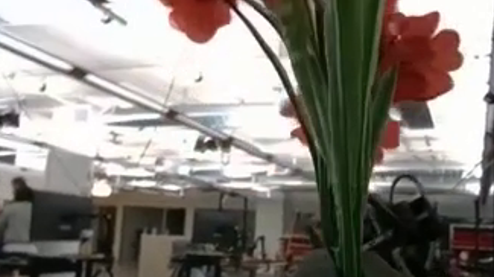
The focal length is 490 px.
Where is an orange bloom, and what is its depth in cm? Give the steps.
Location: (421, 52)
Endpoints: (420, 18), (423, 101)
Apparent size = √((423 - 420)² + (101 - 18)²) = 83 px
True size ≈ 1.7 cm
Depth = focal length · true size / apparent size = 490 · 1.7 / 83 = 10.0 cm
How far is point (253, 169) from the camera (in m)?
5.54
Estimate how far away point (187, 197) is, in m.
5.56
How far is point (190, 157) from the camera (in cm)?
543.8
